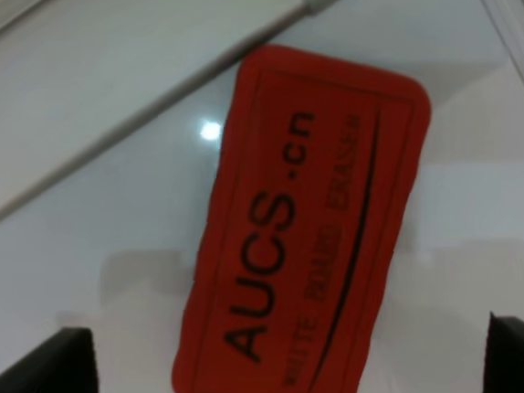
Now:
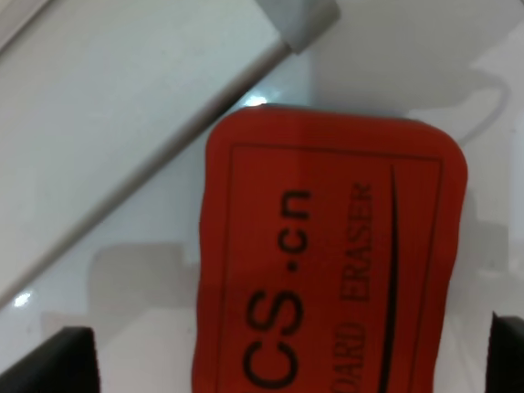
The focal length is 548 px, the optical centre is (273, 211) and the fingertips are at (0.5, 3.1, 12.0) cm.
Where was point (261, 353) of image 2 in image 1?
[257, 243]
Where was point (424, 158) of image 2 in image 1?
[399, 98]
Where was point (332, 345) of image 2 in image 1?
[314, 243]
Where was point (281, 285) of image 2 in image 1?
[280, 189]
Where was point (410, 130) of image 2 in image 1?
[393, 74]
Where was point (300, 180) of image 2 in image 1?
[308, 105]
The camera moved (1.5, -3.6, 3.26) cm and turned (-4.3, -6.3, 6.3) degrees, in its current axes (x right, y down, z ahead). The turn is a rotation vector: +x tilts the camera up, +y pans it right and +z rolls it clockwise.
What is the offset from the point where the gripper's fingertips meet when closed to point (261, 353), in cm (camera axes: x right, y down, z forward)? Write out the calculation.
In image 1: (257, 243)
Lens distortion: small
Without the rotation = (257, 243) rotated by (4.3, 6.3, -6.3) degrees = (319, 200)
Disparity in y = 200 - 353 = -153 px
Pixels from centre = 200 - 211 = -11 px
Depth = (focal length * move down - pixels from centre * move ahead) / disparity = (548 * (-3.6) - (-11) * 3.26) / (-153) = (-1972.8 - (-35.86)) / (-153) = -1936.94 / (-153) = 12.7 cm
Right of the camera = (x - centre x) * depth / focal length = (261 - 273) * 12.7 / 548 = -0.3 cm
Down from the camera = (y - centre y) * depth / focal length = (353 - 211) * 12.7 / 548 = 3.3 cm
Offset = (right, down, depth) - fingertips = (-0.3, 3.3, 12.7) - (0.5, 3.1, 12.0) = (-0.8, 0.2, 0.7) cm
Between the fingers? maybe
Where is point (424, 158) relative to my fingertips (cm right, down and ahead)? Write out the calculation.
In image 1: (399, 98)
Lens distortion: small
Without the rotation = (399, 98) rotated by (4.3, 6.3, -6.3) degrees = (451, 33)
Disparity in y = 33 - 158 = -125 px
Pixels from centre = 33 - 211 = -178 px
Depth = (focal length * move down - pixels from centre * move ahead) / disparity = (548 * (-3.6) - (-178) * 3.26) / (-125) = (-1972.8 - (-580.28)) / (-125) = -1392.52 / (-125) = 11.1 cm
Right of the camera = (x - centre x) * depth / focal length = (424 - 273) * 11.1 / 548 = 3.1 cm
Down from the camera = (y - centre y) * depth / focal length = (158 - 211) * 11.1 / 548 = -1.1 cm
Offset = (right, down, depth) - fingertips = (3.1, -1.1, 11.1) - (0.5, 3.1, 12.0) = (2.6, -4.2, -0.9) cm
Between the fingers? no
